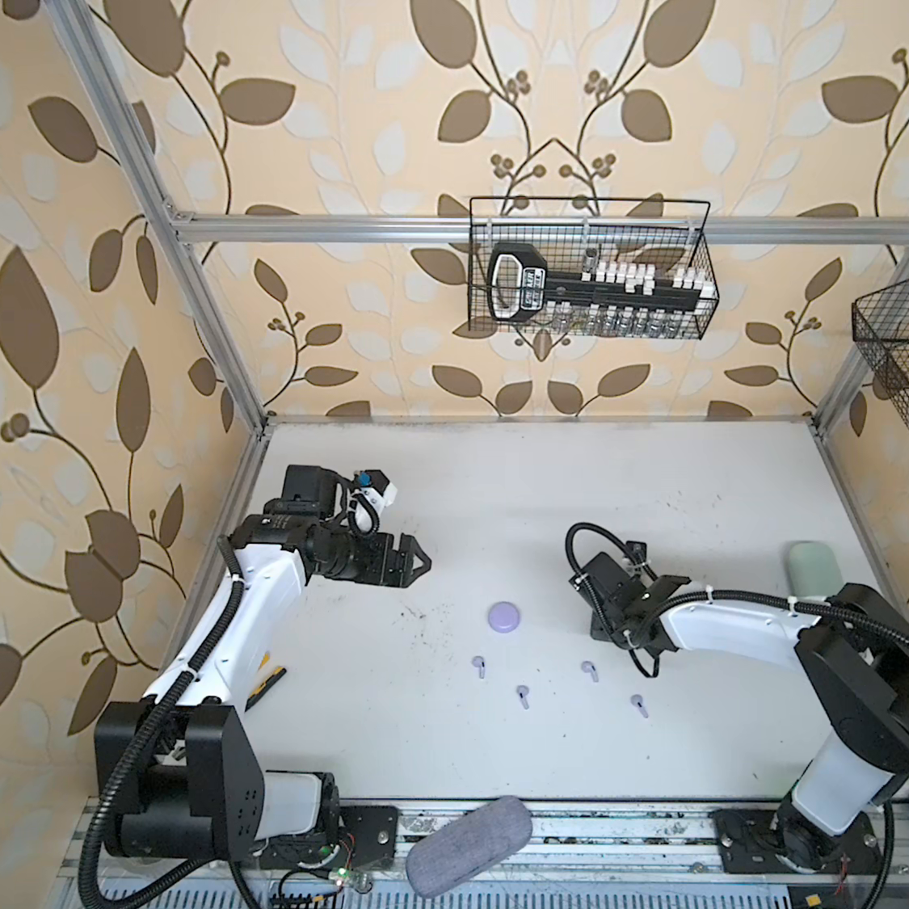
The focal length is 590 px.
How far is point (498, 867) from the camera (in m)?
0.740
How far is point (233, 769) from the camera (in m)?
0.424
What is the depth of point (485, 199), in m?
0.895
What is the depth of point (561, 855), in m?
0.744
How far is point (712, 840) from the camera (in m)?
0.762
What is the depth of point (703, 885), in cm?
72.4
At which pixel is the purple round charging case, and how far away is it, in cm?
(503, 616), 94.1 cm
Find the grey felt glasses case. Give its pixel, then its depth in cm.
(494, 830), 72.8 cm
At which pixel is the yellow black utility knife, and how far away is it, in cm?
(281, 671), 89.2 cm
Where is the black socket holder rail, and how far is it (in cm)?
(523, 285), 84.9 cm
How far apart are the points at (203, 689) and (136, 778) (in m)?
0.068
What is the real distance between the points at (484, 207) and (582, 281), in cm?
21.7
